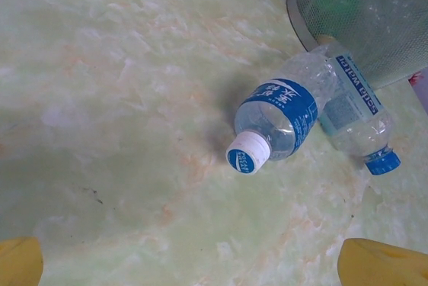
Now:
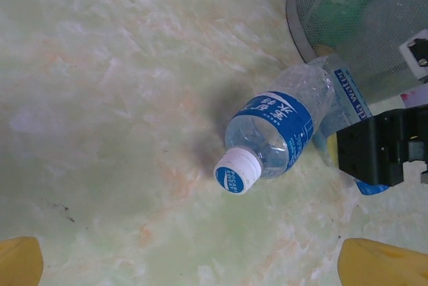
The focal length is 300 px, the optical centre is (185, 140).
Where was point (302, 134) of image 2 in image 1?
[307, 115]
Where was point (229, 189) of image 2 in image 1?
[241, 170]
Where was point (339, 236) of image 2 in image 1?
[352, 216]
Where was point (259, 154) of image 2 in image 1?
[267, 136]
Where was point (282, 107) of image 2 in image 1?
[286, 92]
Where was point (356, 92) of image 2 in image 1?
[358, 76]
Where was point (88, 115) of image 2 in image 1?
[109, 109]
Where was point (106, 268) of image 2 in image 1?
[133, 244]
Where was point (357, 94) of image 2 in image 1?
[360, 77]
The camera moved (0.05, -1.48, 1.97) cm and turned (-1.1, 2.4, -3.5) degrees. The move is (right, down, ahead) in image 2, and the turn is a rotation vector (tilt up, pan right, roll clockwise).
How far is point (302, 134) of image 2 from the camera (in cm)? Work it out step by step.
Match in image 1: (307, 115)
Lens distortion: small
With the camera's turn undone = (307, 115) rotated by (1.1, -2.4, 3.5) degrees = (294, 117)
Parallax in y = 117 - 134 = -17 px
Pixels from centre = 117 - 140 = -23 px
Depth = (focal length · move down - pixels from centre · move ahead) / parallax = (300 · (-1.48) - (-23) · 1.97) / (-17) = (-444 - (-45.31)) / (-17) = -398.69 / (-17) = 23.5 cm
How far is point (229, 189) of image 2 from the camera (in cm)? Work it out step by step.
Match in image 1: (241, 170)
Lens distortion: small
With the camera's turn undone = (241, 170) rotated by (1.1, -2.4, 3.5) degrees = (226, 167)
Parallax in y = 167 - 189 = -22 px
Pixels from centre = 167 - 140 = 27 px
Depth = (focal length · move down - pixels from centre · move ahead) / parallax = (300 · (-1.48) - 27 · 1.97) / (-22) = (-444 - 53.19) / (-22) = -497.19 / (-22) = 22.6 cm
